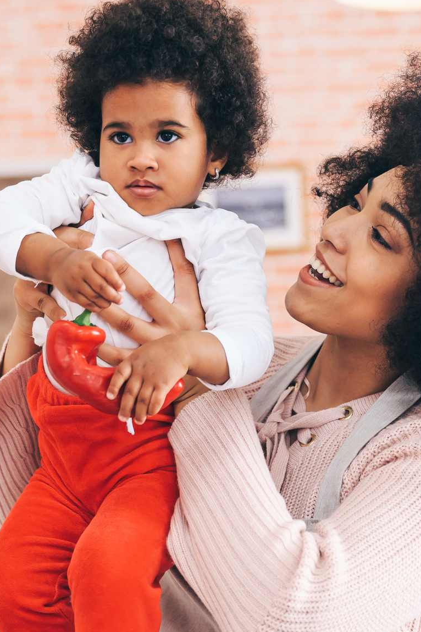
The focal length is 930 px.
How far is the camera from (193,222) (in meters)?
1.38

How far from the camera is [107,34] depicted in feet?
4.74

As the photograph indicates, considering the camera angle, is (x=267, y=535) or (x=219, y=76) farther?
(x=219, y=76)

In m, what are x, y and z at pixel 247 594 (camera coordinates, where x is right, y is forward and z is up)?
(0.04, 1.08, -0.32)

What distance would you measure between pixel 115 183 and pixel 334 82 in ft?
10.6

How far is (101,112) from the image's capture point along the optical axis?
152 cm

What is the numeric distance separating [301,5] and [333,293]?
3436mm

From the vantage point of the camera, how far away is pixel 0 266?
1.33 meters

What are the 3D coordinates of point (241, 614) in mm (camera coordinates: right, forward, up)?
(36, 1085, -348)

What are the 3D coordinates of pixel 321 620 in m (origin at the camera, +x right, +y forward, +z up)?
(0.13, 1.04, -0.34)

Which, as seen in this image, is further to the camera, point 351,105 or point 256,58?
point 351,105

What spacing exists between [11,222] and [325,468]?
56cm

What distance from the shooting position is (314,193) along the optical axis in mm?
1669

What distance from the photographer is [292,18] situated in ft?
14.5

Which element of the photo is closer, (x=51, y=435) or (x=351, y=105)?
(x=51, y=435)

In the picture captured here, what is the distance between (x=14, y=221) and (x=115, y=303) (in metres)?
0.21

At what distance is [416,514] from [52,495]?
0.52m

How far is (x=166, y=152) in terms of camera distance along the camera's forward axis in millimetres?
1371

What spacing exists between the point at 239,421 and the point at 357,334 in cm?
23

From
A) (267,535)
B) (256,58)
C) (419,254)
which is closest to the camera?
(267,535)

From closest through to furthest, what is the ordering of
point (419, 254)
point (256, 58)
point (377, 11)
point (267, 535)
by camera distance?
1. point (267, 535)
2. point (419, 254)
3. point (256, 58)
4. point (377, 11)

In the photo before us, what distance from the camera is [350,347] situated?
4.52 ft

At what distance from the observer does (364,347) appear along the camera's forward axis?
1368 millimetres
